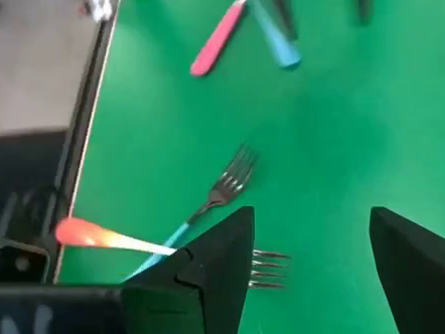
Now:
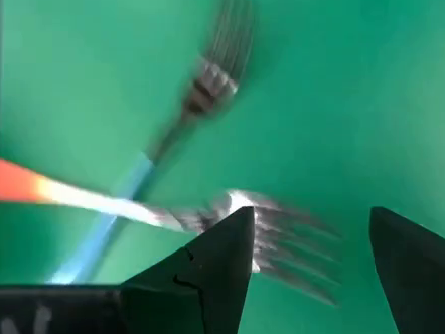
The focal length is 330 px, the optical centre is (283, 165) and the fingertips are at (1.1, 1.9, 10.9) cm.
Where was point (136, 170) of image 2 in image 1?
[178, 230]
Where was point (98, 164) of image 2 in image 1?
[151, 225]
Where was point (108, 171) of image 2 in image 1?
[158, 229]
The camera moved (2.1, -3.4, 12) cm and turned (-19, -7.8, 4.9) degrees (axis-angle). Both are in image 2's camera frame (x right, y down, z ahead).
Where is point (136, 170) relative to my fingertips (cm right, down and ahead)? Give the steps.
In image 1: (178, 230)
Lens distortion: small
Without the rotation = (178, 230) rotated by (19, 7.8, -4.9) degrees = (228, 126)
Shift in x = 228 - 136 = 92 px
Pixels from centre = 228 - 283 = -55 px
Depth = (focal length · move right - pixels from centre · move ahead) / shift = (330 · 2.1 - (-55) · 12) / 92 = (693 - (-660)) / 92 = 1353 / 92 = 14.7 cm
Right of the camera = (x - centre x) · depth / focal length = (136 - 283) · 14.7 / 330 = -6.5 cm
Down from the camera = (y - centre y) · depth / focal length = (170 - 165) · 14.7 / 330 = 0.2 cm
From the fingertips = (right, down, depth) - fingertips = (-6.5, 0.2, 14.7) - (1.1, 1.9, 10.9) = (-7.6, -1.7, 3.8) cm
Between the fingers? no
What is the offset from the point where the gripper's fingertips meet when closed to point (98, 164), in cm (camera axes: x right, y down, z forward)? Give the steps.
In image 1: (151, 225)
Lens distortion: small
Without the rotation = (151, 225) rotated by (19, 7.8, -4.9) degrees = (203, 123)
Shift in x = 203 - 98 = 105 px
Pixels from centre = 203 - 283 = -80 px
Depth = (focal length · move right - pixels from centre · move ahead) / shift = (330 · 2.1 - (-80) · 12) / 105 = (693 - (-960)) / 105 = 1653 / 105 = 15.7 cm
Right of the camera = (x - centre x) · depth / focal length = (98 - 283) · 15.7 / 330 = -8.8 cm
Down from the camera = (y - centre y) · depth / focal length = (164 - 165) · 15.7 / 330 = 0.0 cm
From the fingertips = (right, down, depth) - fingertips = (-8.8, 0.0, 15.7) - (1.1, 1.9, 10.9) = (-9.9, -1.9, 4.8) cm
Between the fingers? no
